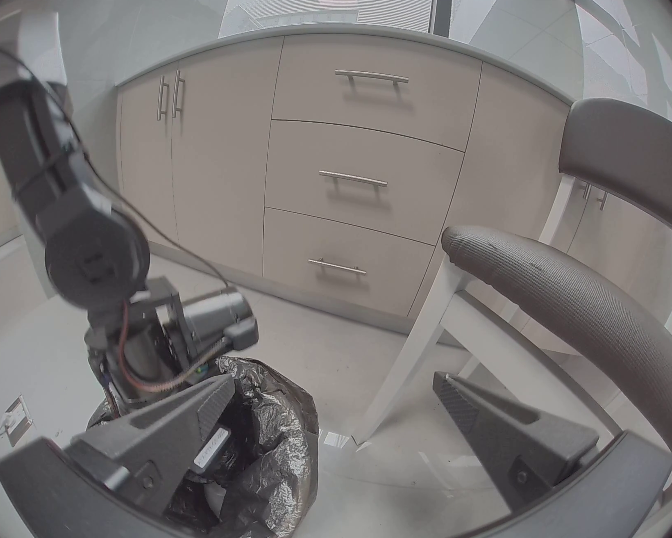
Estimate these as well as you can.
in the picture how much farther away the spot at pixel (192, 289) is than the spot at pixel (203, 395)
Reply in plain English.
About 61.6 centimetres further away.
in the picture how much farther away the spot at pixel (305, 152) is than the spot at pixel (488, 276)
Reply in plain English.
About 31.7 centimetres further away.
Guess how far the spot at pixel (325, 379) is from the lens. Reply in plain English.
Roughly 49.1 centimetres from the viewpoint.
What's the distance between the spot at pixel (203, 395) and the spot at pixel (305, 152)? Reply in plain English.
Straight line: 50.5 centimetres.
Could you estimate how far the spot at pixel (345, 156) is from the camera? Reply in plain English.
Around 44.1 centimetres.
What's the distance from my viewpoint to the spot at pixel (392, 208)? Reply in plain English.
The depth is 47.1 centimetres.
